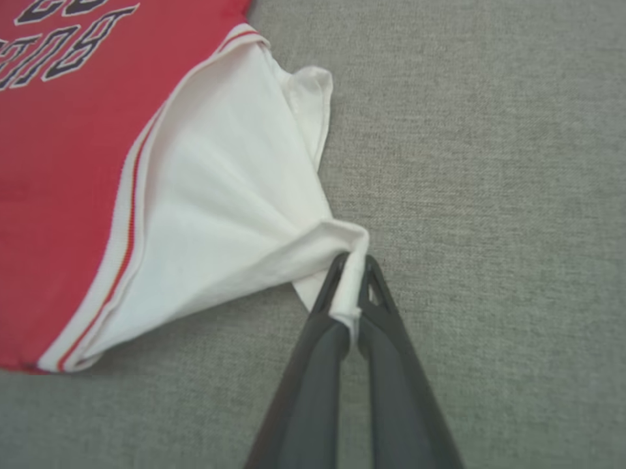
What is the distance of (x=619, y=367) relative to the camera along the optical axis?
9.2 centimetres

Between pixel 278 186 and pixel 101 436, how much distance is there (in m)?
0.11

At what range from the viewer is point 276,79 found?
0.15m

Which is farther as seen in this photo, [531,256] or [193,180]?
[193,180]

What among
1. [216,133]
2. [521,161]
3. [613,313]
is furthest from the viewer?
[216,133]

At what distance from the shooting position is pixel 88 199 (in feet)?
0.48

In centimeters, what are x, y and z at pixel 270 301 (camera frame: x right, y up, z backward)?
(-1.5, -2.5, -12.0)

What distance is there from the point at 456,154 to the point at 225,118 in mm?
100

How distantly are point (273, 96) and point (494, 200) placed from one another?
104 mm

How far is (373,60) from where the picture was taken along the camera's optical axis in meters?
0.15

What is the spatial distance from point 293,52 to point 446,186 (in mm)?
103

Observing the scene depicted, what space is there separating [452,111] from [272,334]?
116 mm

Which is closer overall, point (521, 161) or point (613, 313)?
point (613, 313)

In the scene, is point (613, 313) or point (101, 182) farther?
point (101, 182)

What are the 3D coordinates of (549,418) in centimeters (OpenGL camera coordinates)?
(7.3, -5.8, -9.1)

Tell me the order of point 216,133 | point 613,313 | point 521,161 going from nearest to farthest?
point 613,313, point 521,161, point 216,133

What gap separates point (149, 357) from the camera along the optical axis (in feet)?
0.41

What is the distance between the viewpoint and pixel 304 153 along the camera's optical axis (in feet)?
0.45

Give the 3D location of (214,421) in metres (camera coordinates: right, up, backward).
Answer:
(-0.034, -0.064, -0.111)

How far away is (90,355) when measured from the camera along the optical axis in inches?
4.79

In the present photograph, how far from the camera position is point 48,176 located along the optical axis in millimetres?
154

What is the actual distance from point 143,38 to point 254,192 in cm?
12.4

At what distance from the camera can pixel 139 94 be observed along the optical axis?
0.16 meters
